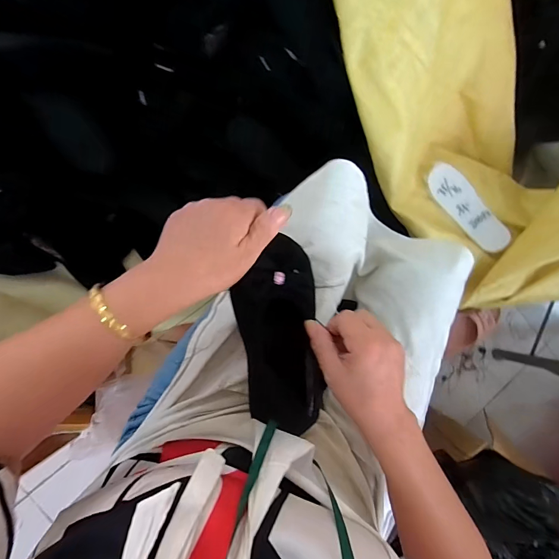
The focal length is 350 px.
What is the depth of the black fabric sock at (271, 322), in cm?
38.5
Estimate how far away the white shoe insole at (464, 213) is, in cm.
66.2
